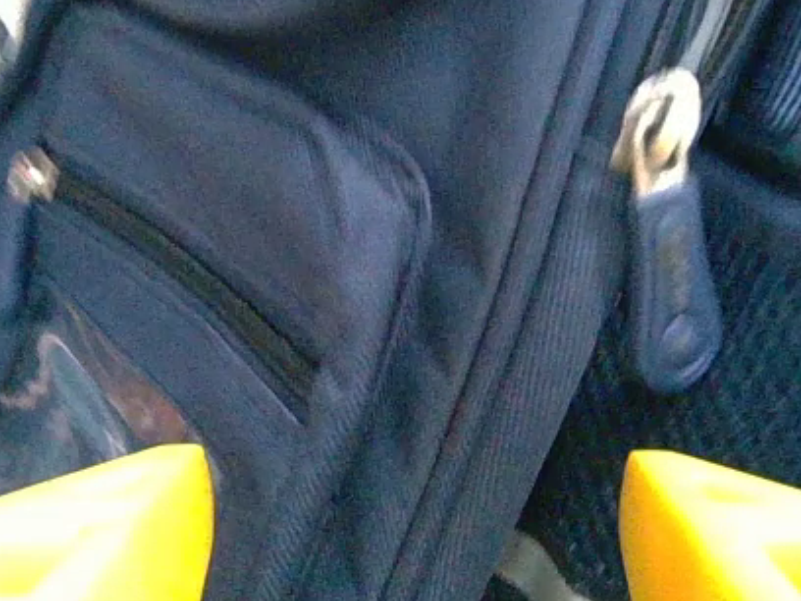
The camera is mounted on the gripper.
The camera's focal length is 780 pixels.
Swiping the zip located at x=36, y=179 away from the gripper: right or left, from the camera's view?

left

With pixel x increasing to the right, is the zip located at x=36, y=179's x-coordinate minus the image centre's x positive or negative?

negative

